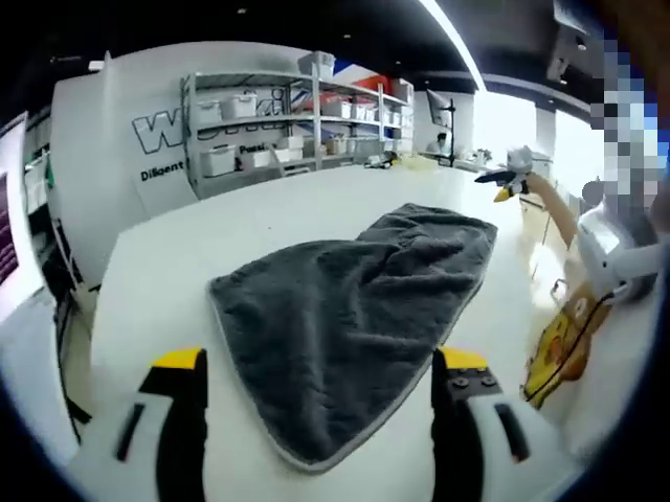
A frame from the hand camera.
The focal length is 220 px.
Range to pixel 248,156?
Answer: Roughly 2154 millimetres from the viewpoint.
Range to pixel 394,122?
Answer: Roughly 4158 millimetres from the viewpoint.
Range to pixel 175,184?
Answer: Roughly 1363 millimetres from the viewpoint.
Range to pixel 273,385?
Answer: Roughly 188 millimetres from the viewpoint.
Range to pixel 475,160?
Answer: Roughly 3054 millimetres from the viewpoint.
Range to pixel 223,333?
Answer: Roughly 248 millimetres from the viewpoint.
